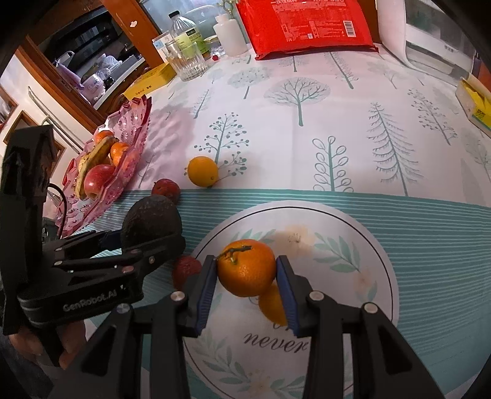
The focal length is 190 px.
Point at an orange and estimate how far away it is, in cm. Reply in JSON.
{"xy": [246, 263], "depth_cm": 10.6}
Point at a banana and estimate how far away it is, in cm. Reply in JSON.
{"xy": [99, 153], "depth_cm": 23.1}
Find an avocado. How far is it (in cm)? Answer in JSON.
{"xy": [152, 218], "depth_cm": 14.6}
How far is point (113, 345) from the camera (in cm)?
4.2
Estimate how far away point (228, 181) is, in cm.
20.0
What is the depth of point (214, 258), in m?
0.116
